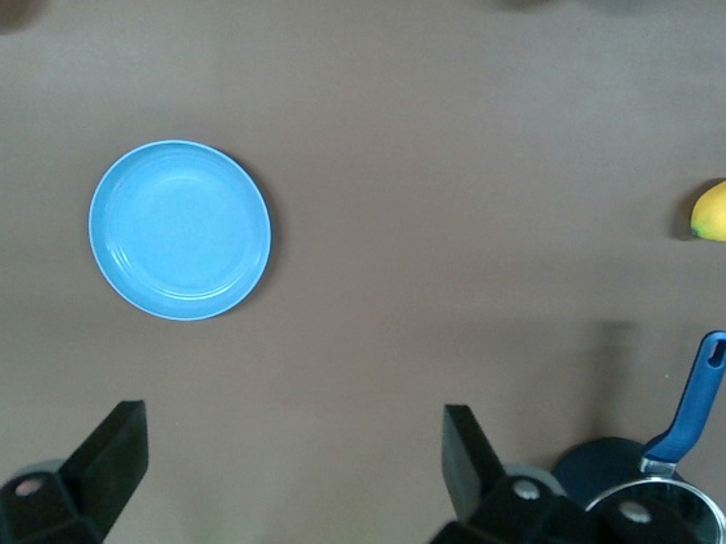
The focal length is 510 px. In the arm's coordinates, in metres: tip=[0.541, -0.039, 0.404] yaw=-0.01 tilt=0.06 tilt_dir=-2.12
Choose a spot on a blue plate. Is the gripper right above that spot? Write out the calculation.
Blue plate: at (180, 230)
Going straight down, the gripper lands at: (329, 227)
Error right in the picture ≈ -0.167 m
Error up in the picture ≈ -0.002 m
Picture right, in the arm's axes = (cos(yaw), sin(yaw)) = (cos(-0.01), sin(-0.01)) = (1.000, -0.010)
Picture up, in the arm's axes = (-sin(yaw), cos(yaw)) = (0.010, 1.000)
Move = error right × picture right + error up × picture up = -0.167 × (1.000, -0.010) + (-0.002) × (0.010, 1.000) = (-0.167, 0.000) m
Goal = tip + move = (0.541, -0.039) + (-0.167, 0.000) = (0.374, -0.039) m
Length of the move = √((-0.167)² + 0.000²) = 0.167 m
Lined up (within 0.02 m)? 0.167 ≥ 0.02, so no
